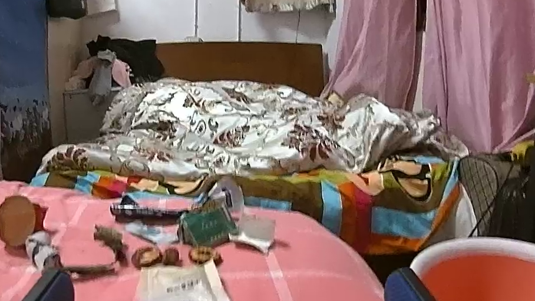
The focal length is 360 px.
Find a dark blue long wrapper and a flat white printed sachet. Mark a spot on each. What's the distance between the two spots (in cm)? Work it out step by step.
Dark blue long wrapper: pixel (146, 210), depth ≈ 40.0 cm
Flat white printed sachet: pixel (187, 294), depth ≈ 24.9 cm
Offset in the image plane ≈ 7.5 cm
Depth offset = 40.0 − 24.9 = 15.1 cm
Straight-line distance = √(offset in the image plane² + depth offset²) = √(7.5² + 15.1²) = 16.9 cm
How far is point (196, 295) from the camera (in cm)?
24.7
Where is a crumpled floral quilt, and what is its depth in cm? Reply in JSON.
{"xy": [243, 126], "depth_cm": 119.6}
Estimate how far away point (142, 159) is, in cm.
97.1
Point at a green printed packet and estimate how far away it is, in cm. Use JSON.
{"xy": [208, 228], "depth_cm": 34.6}
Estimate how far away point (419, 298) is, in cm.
8.5
